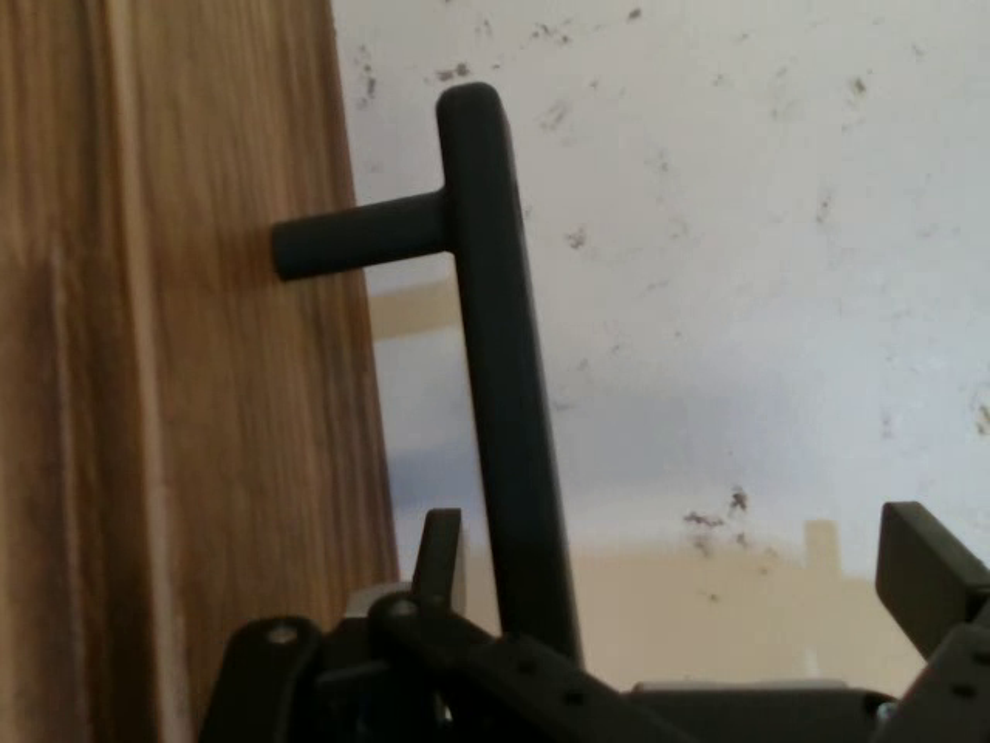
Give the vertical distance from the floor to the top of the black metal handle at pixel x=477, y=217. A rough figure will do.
7 centimetres.
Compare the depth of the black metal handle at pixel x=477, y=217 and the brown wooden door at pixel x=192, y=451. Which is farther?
The black metal handle.
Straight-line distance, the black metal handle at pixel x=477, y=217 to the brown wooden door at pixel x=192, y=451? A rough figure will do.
8 centimetres.
